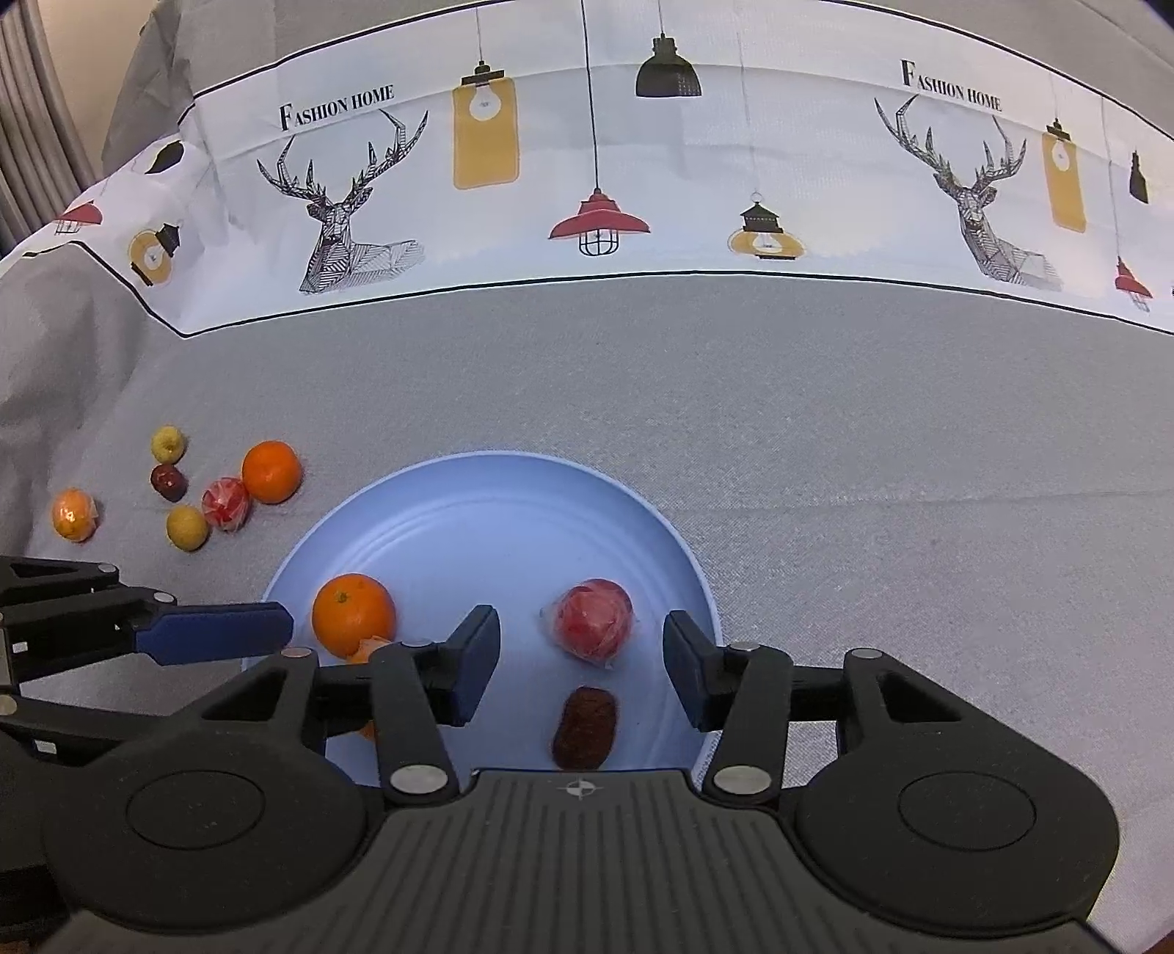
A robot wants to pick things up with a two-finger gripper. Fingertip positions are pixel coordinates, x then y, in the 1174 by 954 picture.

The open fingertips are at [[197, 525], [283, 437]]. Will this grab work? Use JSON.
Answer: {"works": false, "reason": "slips"}

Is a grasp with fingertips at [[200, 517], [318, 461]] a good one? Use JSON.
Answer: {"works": false, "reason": "blocked"}

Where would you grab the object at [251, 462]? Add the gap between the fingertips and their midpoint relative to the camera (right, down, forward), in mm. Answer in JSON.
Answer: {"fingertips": [[212, 542], [298, 446]], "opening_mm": 80, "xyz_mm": [-194, 1, 286]}

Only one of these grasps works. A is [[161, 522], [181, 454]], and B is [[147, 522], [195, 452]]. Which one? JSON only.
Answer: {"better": "B", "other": "blocked"}

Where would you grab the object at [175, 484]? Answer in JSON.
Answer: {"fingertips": [[153, 510], [194, 465]]}

